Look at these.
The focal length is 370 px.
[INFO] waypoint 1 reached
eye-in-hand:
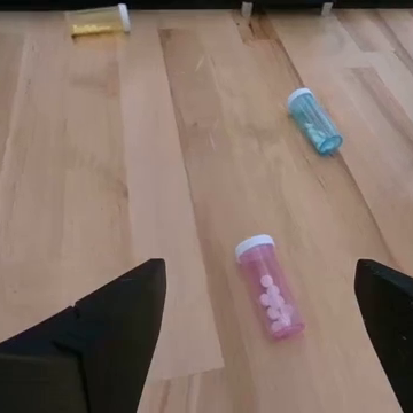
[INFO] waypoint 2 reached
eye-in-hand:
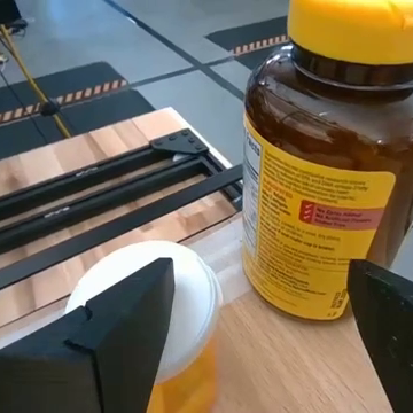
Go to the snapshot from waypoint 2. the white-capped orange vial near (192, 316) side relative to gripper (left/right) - left
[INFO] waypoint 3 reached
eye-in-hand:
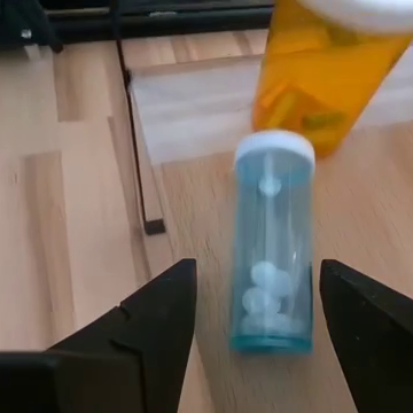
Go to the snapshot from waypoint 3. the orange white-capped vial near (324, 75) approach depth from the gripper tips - 17mm
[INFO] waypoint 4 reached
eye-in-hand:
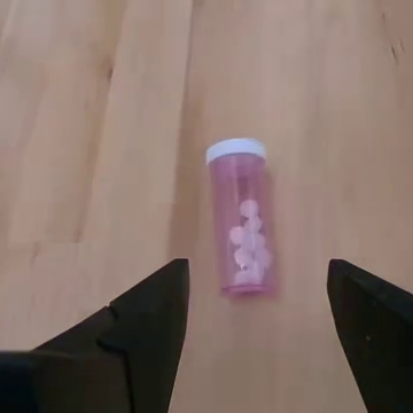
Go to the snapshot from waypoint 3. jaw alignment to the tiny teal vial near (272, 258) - right: 1mm, up: 6mm
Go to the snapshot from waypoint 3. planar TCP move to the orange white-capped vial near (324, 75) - right: 16mm, up: 54mm
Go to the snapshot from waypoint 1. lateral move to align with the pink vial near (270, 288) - right: 15mm
